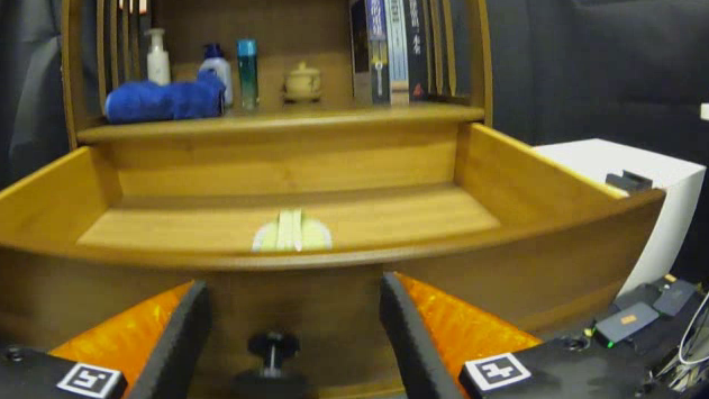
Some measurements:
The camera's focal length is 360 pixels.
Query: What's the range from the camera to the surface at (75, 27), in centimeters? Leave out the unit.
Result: 31.5
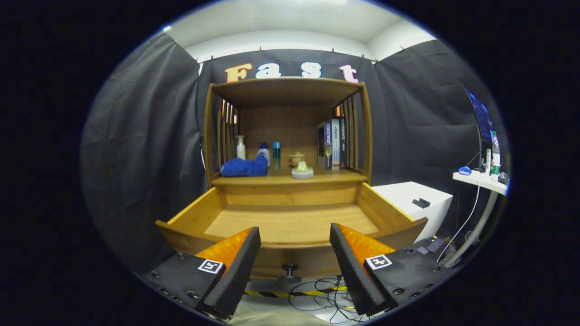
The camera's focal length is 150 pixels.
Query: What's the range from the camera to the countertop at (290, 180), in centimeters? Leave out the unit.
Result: 48.5
